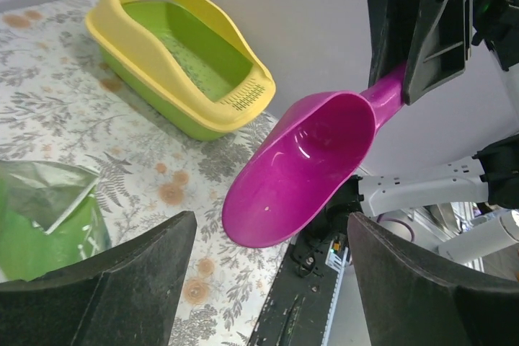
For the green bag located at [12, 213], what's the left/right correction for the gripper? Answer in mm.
165 millimeters left.
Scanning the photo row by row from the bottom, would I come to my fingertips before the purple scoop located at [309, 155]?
Yes.
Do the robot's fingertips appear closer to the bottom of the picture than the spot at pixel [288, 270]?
No.
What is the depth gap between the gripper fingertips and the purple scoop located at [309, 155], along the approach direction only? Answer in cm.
5.5 centimeters.
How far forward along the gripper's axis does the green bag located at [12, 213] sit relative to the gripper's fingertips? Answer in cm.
2.5 centimeters.
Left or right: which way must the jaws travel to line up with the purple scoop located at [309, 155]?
Right.
